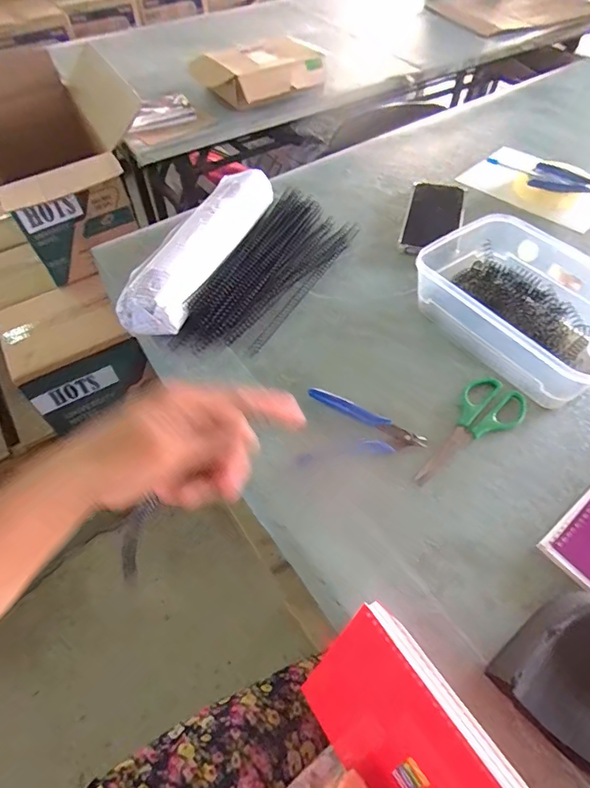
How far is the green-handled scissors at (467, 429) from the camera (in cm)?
43.5
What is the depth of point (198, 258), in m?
0.55
